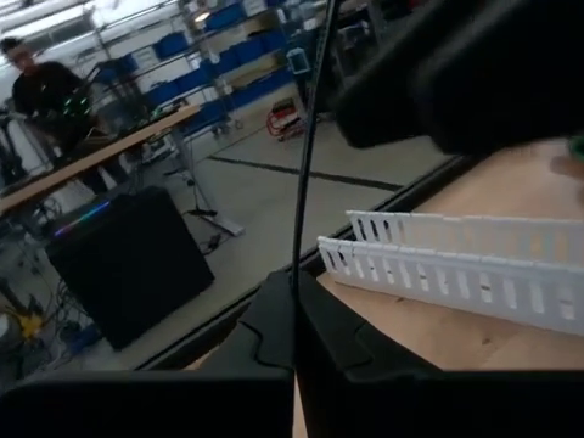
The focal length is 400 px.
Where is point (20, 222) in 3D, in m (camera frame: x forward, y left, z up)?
(2.149, 1.576, -0.018)

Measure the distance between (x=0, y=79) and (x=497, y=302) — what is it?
410.0cm

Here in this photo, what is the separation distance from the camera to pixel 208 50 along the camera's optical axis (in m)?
4.458

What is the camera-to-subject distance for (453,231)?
1.015 feet

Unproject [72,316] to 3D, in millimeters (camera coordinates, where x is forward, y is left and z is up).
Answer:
(2255, 1322, -590)

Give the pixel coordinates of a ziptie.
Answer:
[305,183]

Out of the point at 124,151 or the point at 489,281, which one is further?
the point at 124,151

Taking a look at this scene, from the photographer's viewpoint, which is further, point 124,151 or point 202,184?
point 202,184

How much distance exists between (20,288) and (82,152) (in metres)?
1.197

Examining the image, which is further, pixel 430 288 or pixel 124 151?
pixel 124 151

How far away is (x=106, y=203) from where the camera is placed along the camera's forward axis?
2066 millimetres

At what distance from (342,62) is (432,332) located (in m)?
3.526

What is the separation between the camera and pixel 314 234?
2.070m

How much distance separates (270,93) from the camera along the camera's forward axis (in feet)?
15.264

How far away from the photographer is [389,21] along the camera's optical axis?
126.85 inches

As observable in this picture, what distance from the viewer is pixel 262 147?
158.95 inches

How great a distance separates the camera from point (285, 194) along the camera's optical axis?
2762 millimetres

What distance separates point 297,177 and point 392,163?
2.398ft
